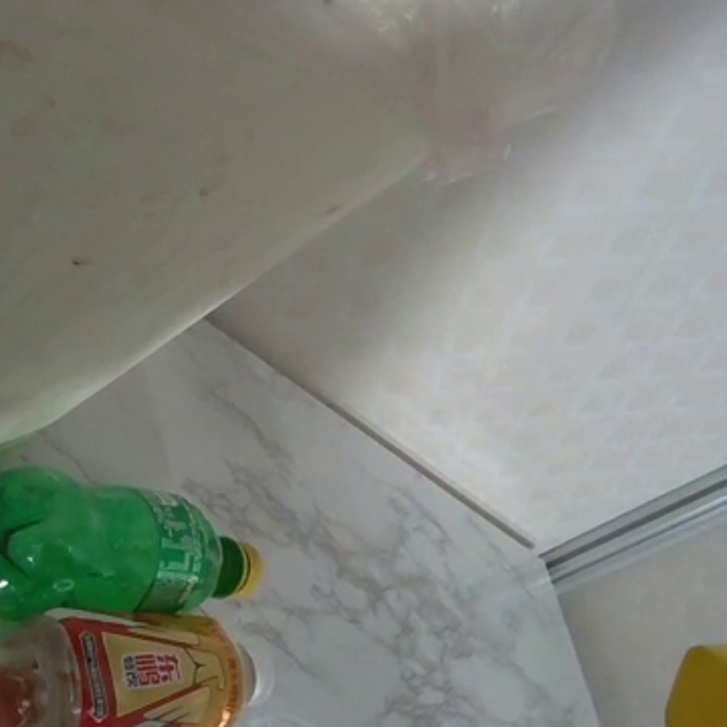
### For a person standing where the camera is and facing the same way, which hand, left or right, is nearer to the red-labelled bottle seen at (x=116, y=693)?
Left

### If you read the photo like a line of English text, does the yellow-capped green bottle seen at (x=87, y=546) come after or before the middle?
Before

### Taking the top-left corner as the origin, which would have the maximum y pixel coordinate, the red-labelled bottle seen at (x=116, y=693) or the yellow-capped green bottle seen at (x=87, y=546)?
The red-labelled bottle

